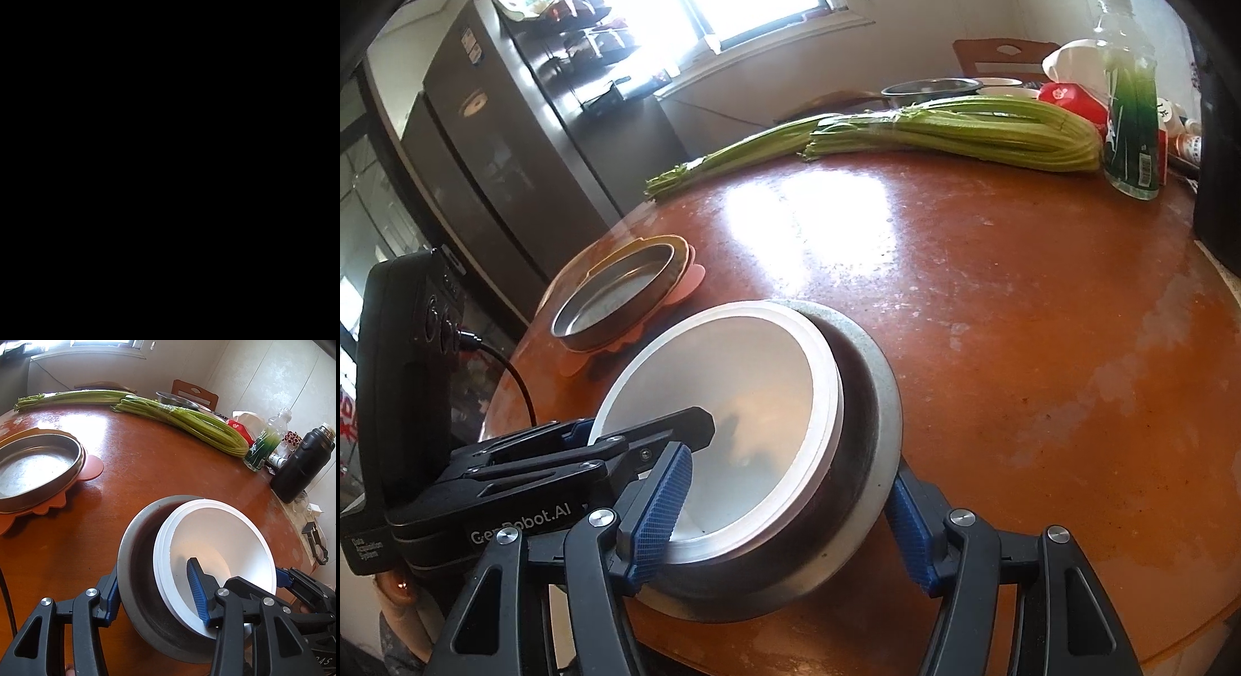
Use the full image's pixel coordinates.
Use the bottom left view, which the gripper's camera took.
1. The dull steel bowl at (135, 572) and the orange mat at (91, 466): which is further from the camera?
My answer is the orange mat.
2. I'd like to know which is nearer the camera: the shallow round steel pan at (29, 472) or pixel (191, 486).
The closer one is the shallow round steel pan at (29, 472).
3. Camera distance of pixel (207, 653)?
Approximately 6.1 cm.
4. What's the distance from my viewpoint to pixel (61, 496)?
Somewhere near 12.6 cm.
5. I'm trying to tell which is farther from the camera, pixel (75, 517) or pixel (119, 470).
Pixel (119, 470).
